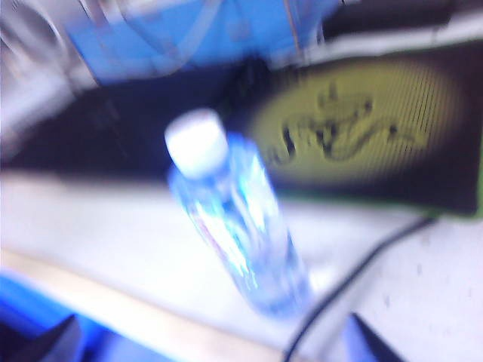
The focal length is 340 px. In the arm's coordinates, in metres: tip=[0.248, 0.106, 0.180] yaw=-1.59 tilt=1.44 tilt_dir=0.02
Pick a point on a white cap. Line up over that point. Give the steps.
White cap: pixel (195, 137)
Where the gripper would land: below the picture
Gap right in the picture ≈ -0.021 m
Gap up in the picture ≈ 0.100 m
Picture right, in the arm's axes = (cos(yaw), sin(yaw)) = (cos(-1.59), sin(-1.59)) = (-0.019, -1.000)
Picture up, in the arm's axes = (-sin(yaw), cos(yaw)) = (1.000, -0.019)
Move = gap right × picture right + gap up × picture up = -0.021 × (-0.019, -1.000) + 0.100 × (1.000, -0.019) = (0.100, 0.019) m
New position = tip + move = (0.248, 0.106) + (0.100, 0.019) = (0.348, 0.125) m
Distance to move = √(0.100² + 0.019²) = 0.102 m
Lined up already (within 0.02 m)? 0.102 ≥ 0.02, so no
